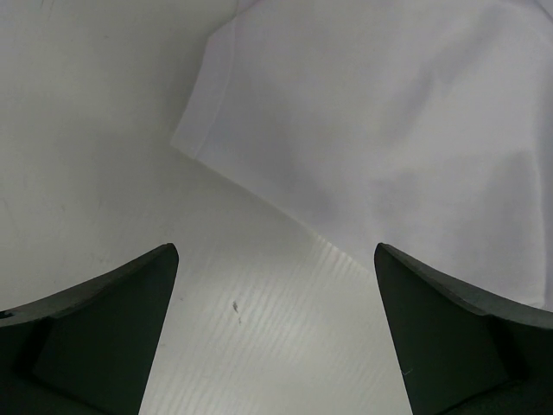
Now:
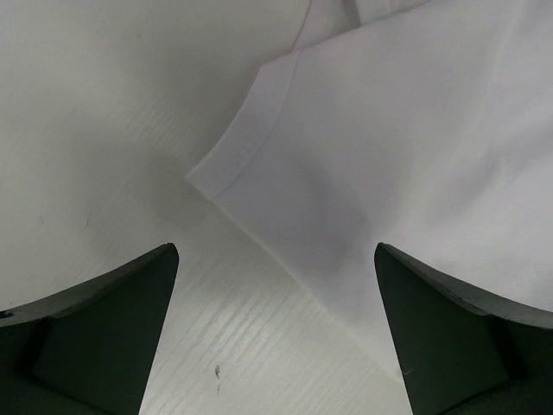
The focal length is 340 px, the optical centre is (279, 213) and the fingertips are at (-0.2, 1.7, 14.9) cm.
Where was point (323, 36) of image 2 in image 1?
out of view
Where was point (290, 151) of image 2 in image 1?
[248, 102]
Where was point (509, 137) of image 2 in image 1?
[437, 53]
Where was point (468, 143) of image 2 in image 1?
[402, 65]
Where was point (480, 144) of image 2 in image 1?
[413, 65]
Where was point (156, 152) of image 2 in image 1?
[140, 128]
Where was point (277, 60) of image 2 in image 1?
[221, 29]
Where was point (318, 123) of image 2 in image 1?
[266, 73]
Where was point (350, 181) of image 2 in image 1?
[306, 119]
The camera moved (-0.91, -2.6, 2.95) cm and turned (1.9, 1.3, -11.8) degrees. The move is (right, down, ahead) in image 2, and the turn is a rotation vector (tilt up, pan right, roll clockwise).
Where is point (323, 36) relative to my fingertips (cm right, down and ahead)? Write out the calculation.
Match in image 1: out of view, so can't triangulate
Depth by eye ≈ 14.6 cm
Right of the camera = (x - centre x) × depth / focal length = (323 - 279) × 14.6 / 340 = 1.9 cm
Down from the camera = (y - centre y) × depth / focal length = (36 - 213) × 14.6 / 340 = -7.6 cm
Offset = (right, down, depth) - fingertips = (1.9, -7.6, 14.6) - (-0.2, 1.7, 14.9) = (2.1, -9.3, -0.3) cm
Would the fingertips close on that exact spot? no
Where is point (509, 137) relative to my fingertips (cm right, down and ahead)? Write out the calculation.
Match in image 1: (437, 53)
Lens distortion: small
With the camera's turn undone = (437, 53) rotated by (-1.9, -1.3, 11.8) degrees = (453, 102)
Disparity in x = 453 - 509 = -56 px
Pixels from centre = 453 - 279 = 174 px
Depth = (focal length × move right - pixels from centre × move ahead) / disparity = (340 × (-0.91) - 174 × 2.95) / (-56) = (-309.4 - 513.3) / (-56) = -822.7 / (-56) = 14.7 cm
Right of the camera ≈ 10.1 cm
Down from the camera ≈ -3.3 cm
Offset = (right, down, depth) - fingertips = (10.1, -3.3, 14.7) - (-0.2, 1.7, 14.9) = (10.3, -5.0, -0.2) cm
Would the fingertips close on that exact spot? no
